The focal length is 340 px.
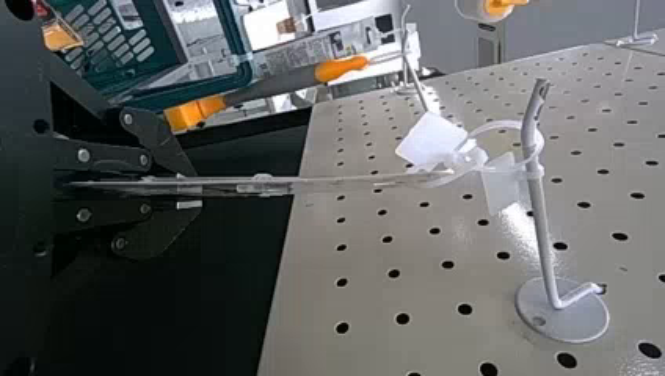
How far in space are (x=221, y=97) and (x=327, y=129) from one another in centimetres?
14.7

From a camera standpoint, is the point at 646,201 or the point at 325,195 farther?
the point at 325,195

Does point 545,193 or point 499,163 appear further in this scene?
point 545,193

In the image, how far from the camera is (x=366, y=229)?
0.732ft

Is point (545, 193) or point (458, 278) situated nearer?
point (458, 278)

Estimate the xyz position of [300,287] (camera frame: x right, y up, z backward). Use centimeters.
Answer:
(-2.1, -5.7, -19.3)

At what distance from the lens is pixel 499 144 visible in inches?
10.93

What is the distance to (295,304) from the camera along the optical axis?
182 millimetres

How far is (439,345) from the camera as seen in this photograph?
0.475 feet

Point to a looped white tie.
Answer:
(502, 130)

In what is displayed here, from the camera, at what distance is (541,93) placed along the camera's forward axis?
0.329 ft

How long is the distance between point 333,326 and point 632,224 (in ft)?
0.538

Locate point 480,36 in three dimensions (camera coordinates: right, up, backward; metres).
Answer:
(1.730, 1.816, -4.099)

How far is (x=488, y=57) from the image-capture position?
13.069ft

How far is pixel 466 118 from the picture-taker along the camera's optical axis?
337 mm

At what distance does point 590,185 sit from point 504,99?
174 millimetres

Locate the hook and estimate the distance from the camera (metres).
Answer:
(538,204), 0.117 metres

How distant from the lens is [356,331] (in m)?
0.160

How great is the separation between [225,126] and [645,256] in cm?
52.2
